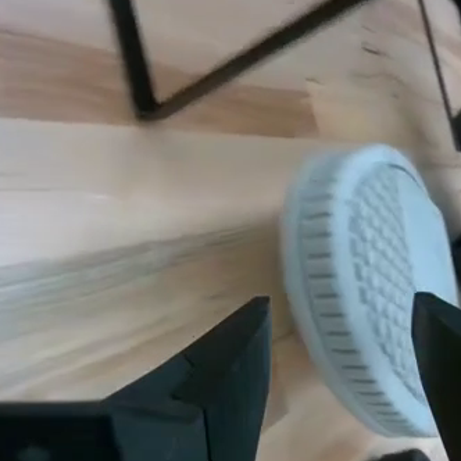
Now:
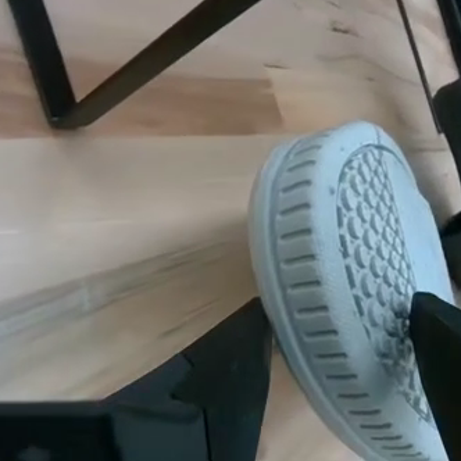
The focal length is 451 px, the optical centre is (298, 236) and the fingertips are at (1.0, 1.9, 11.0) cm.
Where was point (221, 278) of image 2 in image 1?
[256, 257]
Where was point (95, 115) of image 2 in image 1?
[170, 111]
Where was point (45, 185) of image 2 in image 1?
[127, 165]
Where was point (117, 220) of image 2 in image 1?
[180, 199]
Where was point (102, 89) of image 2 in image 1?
[184, 90]
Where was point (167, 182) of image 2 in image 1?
[220, 172]
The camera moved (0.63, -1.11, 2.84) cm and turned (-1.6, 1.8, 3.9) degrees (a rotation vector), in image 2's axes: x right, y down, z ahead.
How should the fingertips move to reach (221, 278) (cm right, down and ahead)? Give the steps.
In image 1: (256, 257)
Lens distortion: small
Corrected for the turn = (256, 257) rotated by (1.6, -1.8, -3.9) degrees = (243, 248)
Shift in y = 248 − 278 = -30 px
Pixels from centre = 248 − 236 = 12 px
Depth = (focal length × move down − pixels from centre × move ahead) ÷ shift = (451 × (-1.11) − 12 × 2.84) ÷ (-30) = (-500.61 − 34.08) ÷ (-30) = -534.69 ÷ (-30) = 17.8 cm
Right of the camera = (x − centre x) × depth ÷ focal length = (221 − 298) × 17.8 ÷ 451 = -3.0 cm
Down from the camera = (y − centre y) × depth ÷ focal length = (278 − 236) × 17.8 ÷ 451 = 1.7 cm
From the fingertips = (right, down, depth) − fingertips = (-3.0, 1.7, 17.8) − (1.0, 1.9, 11.0) = (-4.0, -0.2, 6.8) cm
If I closed now, would that point be between the fingertips? no
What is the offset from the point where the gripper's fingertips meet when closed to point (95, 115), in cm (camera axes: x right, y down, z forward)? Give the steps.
In image 1: (170, 111)
Lens distortion: small
Corrected for the turn = (170, 111) rotated by (1.6, -1.8, -3.9) degrees = (145, 106)
Shift in x = 145 − 95 = 50 px
Pixels from centre = 145 − 298 = -153 px
Depth = (focal length × move right − pixels from centre × move ahead) ÷ shift = (451 × 0.63 − (-153) × 2.84) ÷ 50 = (284.13 − (-434.52)) ÷ 50 = 718.65 ÷ 50 = 14.4 cm
Right of the camera = (x − centre x) × depth ÷ focal length = (95 − 298) × 14.4 ÷ 451 = -6.5 cm
Down from the camera = (y − centre y) × depth ÷ focal length = (115 − 236) × 14.4 ÷ 451 = -3.9 cm
From the fingertips = (right, down, depth) − fingertips = (-6.5, -3.9, 14.4) − (1.0, 1.9, 11.0) = (-7.5, -5.8, 3.4) cm
If I closed now, would that point be between the fingertips? no
